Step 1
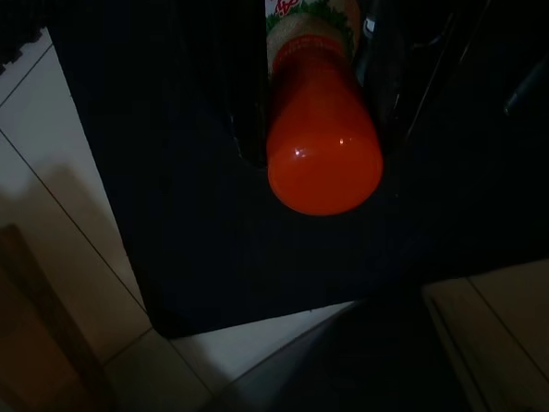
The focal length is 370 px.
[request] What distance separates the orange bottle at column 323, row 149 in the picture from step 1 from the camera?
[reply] roughly 6.9 centimeters
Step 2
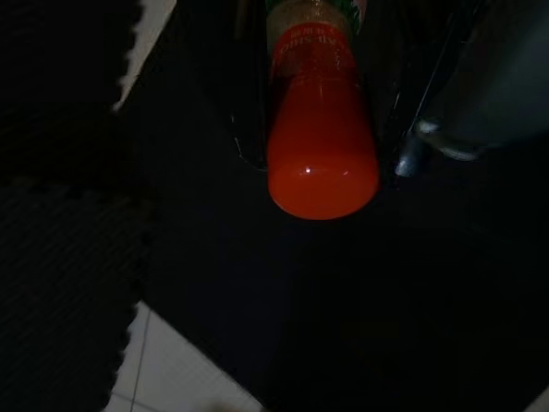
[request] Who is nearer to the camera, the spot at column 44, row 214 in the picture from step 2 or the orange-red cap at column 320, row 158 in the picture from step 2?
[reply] the orange-red cap at column 320, row 158 in the picture from step 2
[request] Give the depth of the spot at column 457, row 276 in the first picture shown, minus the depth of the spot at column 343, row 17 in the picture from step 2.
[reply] 52.0 centimeters
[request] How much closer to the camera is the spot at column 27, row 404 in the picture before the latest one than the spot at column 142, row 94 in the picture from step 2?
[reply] 20.4 centimeters
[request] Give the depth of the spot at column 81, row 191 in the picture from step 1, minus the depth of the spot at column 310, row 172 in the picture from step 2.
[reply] 69.5 centimeters
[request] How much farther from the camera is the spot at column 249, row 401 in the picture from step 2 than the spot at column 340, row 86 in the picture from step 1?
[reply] 66.7 centimeters
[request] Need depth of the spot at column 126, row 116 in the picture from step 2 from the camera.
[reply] roughly 79.7 centimeters
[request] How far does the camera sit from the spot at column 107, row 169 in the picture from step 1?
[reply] roughly 74.3 centimeters
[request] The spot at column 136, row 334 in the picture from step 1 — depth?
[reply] roughly 80.7 centimeters
